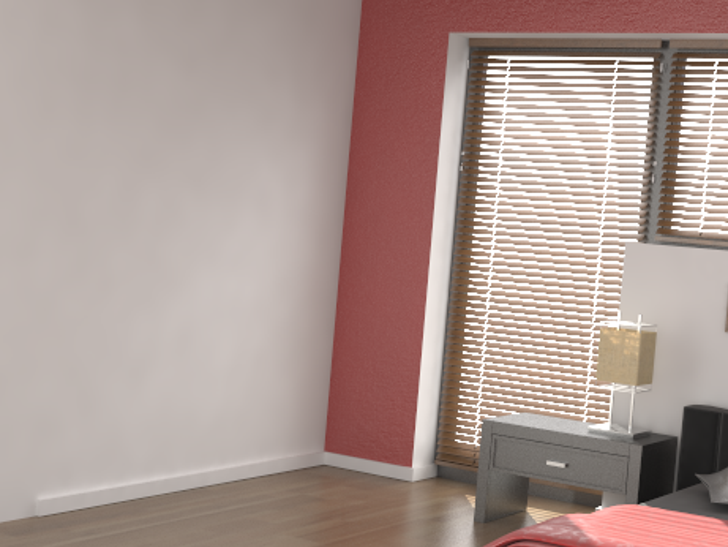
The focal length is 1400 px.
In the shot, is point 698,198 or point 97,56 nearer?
point 97,56

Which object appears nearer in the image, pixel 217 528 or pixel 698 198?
pixel 217 528

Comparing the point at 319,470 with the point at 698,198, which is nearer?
the point at 698,198

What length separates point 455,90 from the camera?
6594 mm

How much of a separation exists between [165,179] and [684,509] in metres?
2.42

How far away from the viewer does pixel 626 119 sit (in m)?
6.20

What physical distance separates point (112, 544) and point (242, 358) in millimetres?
1471

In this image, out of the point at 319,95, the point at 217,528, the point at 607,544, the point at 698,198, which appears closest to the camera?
the point at 607,544

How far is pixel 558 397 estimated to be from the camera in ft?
20.9

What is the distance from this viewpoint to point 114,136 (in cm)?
541

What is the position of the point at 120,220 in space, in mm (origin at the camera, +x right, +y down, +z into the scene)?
(-947, -207, 5477)

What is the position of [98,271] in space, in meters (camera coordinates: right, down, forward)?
(-1.02, -0.01, 5.40)

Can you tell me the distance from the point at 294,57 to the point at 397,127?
0.63 meters

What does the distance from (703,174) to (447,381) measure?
1.57 m

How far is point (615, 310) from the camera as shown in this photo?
20.6ft

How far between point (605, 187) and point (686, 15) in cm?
87

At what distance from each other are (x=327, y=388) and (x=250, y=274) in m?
0.88

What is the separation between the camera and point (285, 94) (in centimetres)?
631

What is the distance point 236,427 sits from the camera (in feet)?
20.4

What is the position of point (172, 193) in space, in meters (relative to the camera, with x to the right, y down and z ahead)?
(-0.78, -0.33, 5.72)

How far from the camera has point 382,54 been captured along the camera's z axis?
6691 mm

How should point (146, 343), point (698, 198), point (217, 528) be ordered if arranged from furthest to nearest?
point (698, 198), point (146, 343), point (217, 528)

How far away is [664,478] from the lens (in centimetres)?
563
